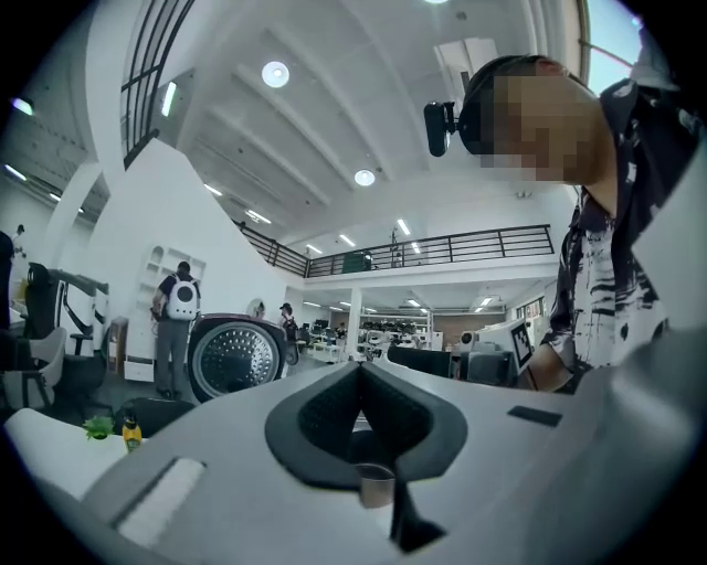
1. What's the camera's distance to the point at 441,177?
~466.6 cm
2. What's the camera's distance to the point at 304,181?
~572.4 cm
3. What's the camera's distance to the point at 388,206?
~559.6 cm
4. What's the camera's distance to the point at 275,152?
~453.5 cm
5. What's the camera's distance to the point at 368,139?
~393.0 cm
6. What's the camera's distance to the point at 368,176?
~402.0 cm
